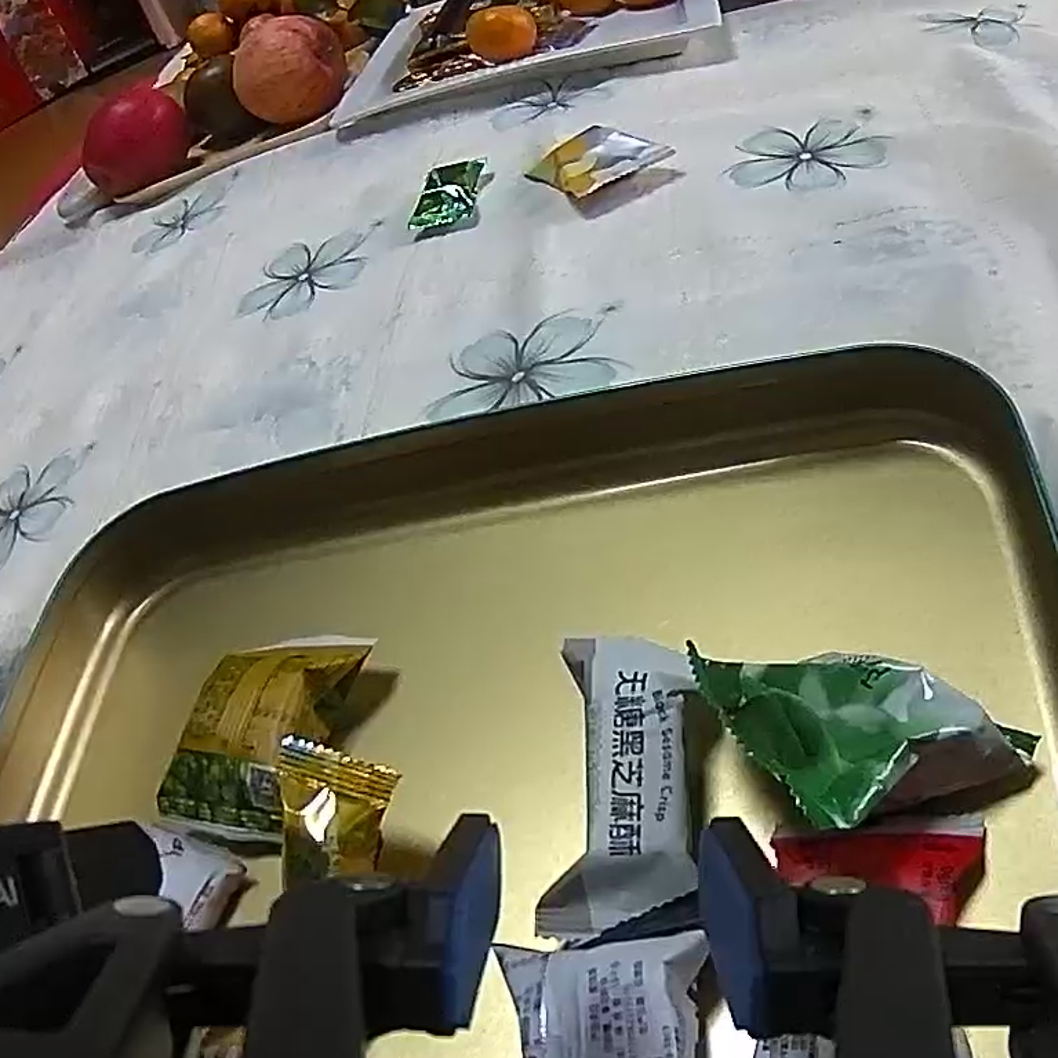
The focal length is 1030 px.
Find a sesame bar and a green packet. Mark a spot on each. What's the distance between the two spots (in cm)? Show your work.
Sesame bar: pixel (640, 774), depth ≈ 22.7 cm
Green packet: pixel (840, 733), depth ≈ 21.5 cm
Difference in the image plane ≈ 4.4 cm
Depth difference = 22.7 - 21.5 = 1.2 cm
Total distance = √(difference in the image plane² + depth difference²) = √(4.4² + 1.2²) = 4.6 cm
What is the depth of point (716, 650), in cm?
26.9
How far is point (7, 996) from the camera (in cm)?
7.1
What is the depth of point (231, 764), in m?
0.259
